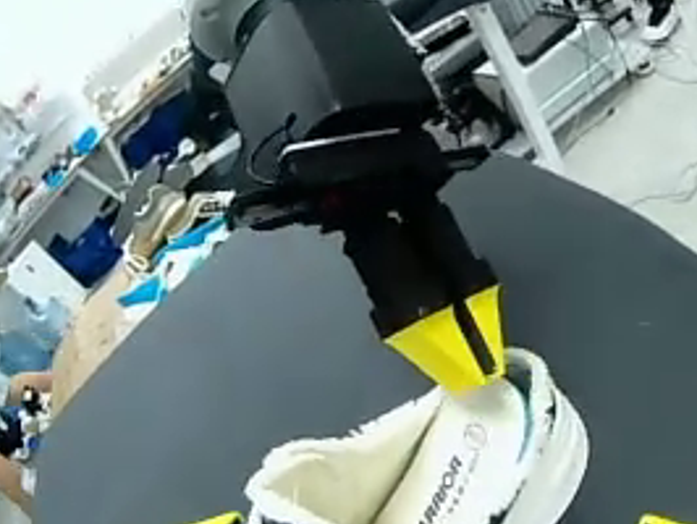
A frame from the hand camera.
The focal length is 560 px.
A string stretched from the surface at 404,326 to the surface at 682,1 would measure 8.8ft.
From the lens, the surface at 276,87 is about 0.7ft away.
The surface at 56,213 lies at roughly 12.9ft from the camera.
